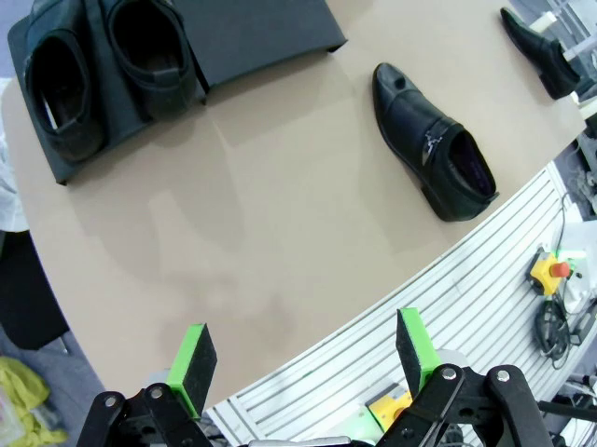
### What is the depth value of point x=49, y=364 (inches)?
41.4 inches from the camera.

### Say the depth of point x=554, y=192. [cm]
That's 75.9 centimeters.

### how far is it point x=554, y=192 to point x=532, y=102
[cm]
Around 30.0 centimeters.

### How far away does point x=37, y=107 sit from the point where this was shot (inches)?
10.3 inches or so.

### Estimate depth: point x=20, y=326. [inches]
That's 28.1 inches.

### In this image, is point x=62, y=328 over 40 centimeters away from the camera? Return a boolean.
true

